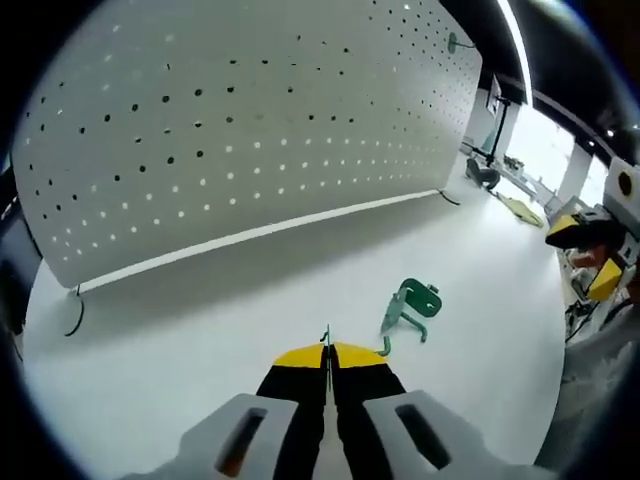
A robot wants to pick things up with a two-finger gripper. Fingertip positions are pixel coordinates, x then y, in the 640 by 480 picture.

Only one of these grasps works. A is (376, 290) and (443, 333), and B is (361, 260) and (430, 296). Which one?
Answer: A

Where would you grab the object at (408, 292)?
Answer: [[380, 290], [423, 321]]

